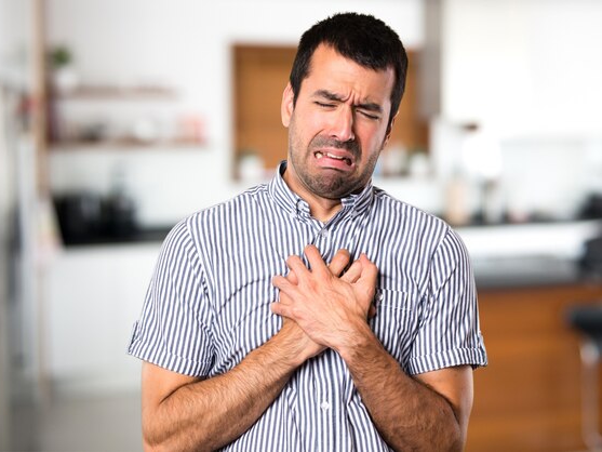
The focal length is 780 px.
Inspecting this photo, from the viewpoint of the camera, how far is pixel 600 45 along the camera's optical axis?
21.2ft

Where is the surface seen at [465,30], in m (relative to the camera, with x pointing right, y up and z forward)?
(1.21, 1.44, 5.77)

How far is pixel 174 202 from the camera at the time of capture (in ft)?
19.1

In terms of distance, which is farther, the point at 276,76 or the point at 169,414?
the point at 276,76

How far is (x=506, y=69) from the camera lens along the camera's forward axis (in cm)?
589

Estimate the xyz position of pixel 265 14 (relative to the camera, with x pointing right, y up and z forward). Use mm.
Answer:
(-268, 1586, 5881)

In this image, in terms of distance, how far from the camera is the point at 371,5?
238 inches

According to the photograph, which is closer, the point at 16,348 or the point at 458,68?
the point at 16,348

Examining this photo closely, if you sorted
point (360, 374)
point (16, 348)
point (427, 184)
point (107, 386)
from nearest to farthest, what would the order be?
point (360, 374) < point (16, 348) < point (107, 386) < point (427, 184)

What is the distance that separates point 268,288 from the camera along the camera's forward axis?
55.0 inches

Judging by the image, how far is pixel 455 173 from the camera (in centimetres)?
628

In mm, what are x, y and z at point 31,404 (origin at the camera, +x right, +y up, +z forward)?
(-1495, -994, 4363)

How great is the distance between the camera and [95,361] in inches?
203

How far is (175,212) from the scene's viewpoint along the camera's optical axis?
5.85 meters

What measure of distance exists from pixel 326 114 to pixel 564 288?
2.79 meters

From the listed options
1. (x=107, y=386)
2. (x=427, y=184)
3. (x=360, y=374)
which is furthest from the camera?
(x=427, y=184)

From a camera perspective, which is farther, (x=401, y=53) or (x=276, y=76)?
(x=276, y=76)

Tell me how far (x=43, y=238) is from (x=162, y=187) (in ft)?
5.02

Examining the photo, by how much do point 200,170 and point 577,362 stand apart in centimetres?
312

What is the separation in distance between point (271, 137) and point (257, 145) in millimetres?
124

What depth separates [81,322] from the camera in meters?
5.10

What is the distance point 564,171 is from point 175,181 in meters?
3.28

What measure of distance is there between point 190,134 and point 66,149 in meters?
0.88
